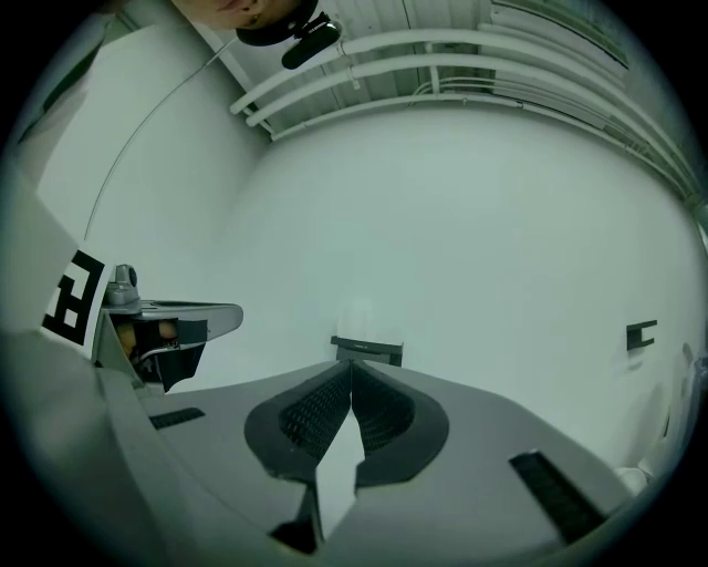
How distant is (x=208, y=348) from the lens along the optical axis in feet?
2.21

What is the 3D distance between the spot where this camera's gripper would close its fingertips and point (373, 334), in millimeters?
384

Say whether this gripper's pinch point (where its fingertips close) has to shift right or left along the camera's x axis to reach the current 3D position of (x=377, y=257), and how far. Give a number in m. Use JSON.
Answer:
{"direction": "right", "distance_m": 0.086}

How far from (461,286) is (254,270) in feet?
2.73

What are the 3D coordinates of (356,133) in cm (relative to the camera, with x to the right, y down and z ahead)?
(1.7, -94.5, 87.3)

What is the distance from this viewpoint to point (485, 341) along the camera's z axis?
37.0cm

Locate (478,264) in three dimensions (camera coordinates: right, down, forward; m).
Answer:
(0.378, -0.049, 0.439)

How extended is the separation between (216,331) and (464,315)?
0.53 meters

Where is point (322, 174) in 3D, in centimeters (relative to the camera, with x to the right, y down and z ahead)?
(-17.0, -56.9, 80.5)

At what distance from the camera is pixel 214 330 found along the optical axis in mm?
135

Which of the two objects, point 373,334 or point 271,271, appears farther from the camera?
point 271,271

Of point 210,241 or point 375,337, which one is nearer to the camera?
point 375,337

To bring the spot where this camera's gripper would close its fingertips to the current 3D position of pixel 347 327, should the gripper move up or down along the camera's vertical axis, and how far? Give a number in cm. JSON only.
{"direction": "down", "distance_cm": 9.0}

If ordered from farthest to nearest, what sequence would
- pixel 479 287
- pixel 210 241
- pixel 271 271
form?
pixel 210 241 → pixel 271 271 → pixel 479 287

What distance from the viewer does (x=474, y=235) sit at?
1.542 ft

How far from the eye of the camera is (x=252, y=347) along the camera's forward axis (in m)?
0.59

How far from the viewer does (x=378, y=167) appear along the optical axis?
696 millimetres

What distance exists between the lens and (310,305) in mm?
570

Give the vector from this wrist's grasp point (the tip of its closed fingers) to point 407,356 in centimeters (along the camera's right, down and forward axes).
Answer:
(15.3, 15.4, 31.7)

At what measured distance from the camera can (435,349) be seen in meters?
0.41

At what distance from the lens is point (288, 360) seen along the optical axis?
524mm

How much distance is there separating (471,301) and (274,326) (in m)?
0.67

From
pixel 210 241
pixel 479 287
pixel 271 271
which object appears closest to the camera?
pixel 479 287

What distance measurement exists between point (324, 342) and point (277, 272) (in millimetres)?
363

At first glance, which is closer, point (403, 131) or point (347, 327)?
point (347, 327)

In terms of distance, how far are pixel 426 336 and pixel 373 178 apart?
668mm

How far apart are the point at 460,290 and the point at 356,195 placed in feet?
1.80
